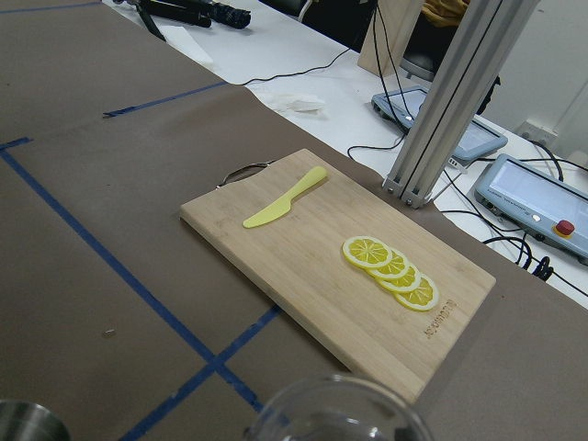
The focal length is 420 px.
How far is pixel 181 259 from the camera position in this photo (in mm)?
471

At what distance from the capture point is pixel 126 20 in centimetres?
89.7

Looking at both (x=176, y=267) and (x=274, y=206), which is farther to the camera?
(x=274, y=206)

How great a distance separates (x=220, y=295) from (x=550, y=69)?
224.5 cm

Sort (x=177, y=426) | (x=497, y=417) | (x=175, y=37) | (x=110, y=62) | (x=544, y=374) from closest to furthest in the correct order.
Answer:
(x=177, y=426), (x=497, y=417), (x=544, y=374), (x=110, y=62), (x=175, y=37)

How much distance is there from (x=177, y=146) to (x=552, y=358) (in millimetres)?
552

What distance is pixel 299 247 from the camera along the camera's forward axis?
500mm

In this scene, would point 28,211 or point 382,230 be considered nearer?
point 28,211

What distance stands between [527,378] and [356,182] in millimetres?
330

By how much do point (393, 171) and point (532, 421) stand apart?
1.141ft

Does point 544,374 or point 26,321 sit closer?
point 26,321

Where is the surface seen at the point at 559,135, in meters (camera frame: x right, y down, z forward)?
(1.360, -0.429, 2.175)

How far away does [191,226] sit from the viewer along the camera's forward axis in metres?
0.505

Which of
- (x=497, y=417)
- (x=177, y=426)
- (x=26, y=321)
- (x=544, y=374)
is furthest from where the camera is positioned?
(x=544, y=374)

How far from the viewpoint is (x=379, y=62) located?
1228 mm

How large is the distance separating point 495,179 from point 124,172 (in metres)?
0.735

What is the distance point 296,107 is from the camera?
0.978m

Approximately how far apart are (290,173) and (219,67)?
0.588 meters

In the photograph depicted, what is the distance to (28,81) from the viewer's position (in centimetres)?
65.9

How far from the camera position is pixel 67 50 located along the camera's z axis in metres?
0.750

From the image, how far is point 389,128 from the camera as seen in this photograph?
40.51 inches

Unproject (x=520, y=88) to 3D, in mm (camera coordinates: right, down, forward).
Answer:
(1161, -672, 2185)

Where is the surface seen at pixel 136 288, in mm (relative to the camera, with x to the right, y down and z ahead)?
(-161, 71, 431)
